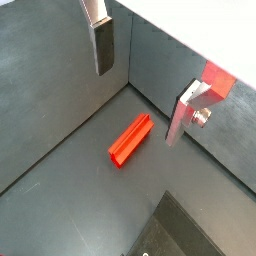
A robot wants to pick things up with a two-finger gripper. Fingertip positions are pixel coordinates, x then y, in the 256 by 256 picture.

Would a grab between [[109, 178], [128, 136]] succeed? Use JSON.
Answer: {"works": false, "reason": "finger_hits_object"}

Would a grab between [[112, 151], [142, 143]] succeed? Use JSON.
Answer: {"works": false, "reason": "too_narrow"}

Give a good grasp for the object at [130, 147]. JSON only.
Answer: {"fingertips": [[122, 131], [142, 152]]}

